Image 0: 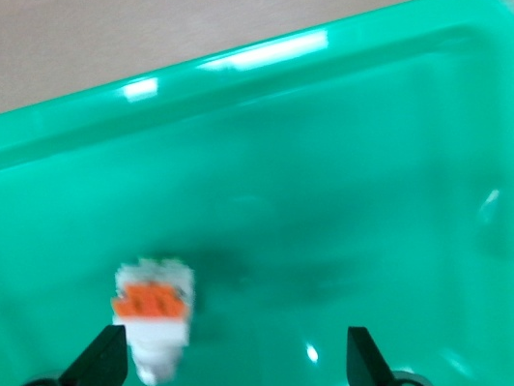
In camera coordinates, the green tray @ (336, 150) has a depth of 20.2 cm.
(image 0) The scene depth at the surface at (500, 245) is 19.9 cm.
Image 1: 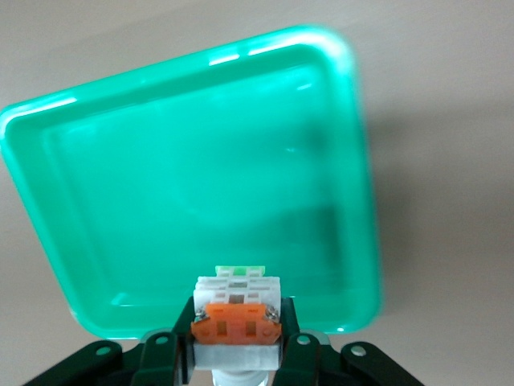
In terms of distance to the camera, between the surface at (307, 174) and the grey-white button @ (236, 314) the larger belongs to the surface at (307, 174).
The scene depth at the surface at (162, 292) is 35.1 cm.
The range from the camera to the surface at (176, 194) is 30.8 cm.
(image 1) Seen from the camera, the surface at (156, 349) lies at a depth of 10.9 cm.
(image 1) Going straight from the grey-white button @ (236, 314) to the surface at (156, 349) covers 3.2 cm.
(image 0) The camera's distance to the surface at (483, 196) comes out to 19.9 cm.
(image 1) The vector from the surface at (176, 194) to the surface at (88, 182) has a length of 10.0 cm.
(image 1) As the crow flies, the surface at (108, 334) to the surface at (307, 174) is 28.4 cm.
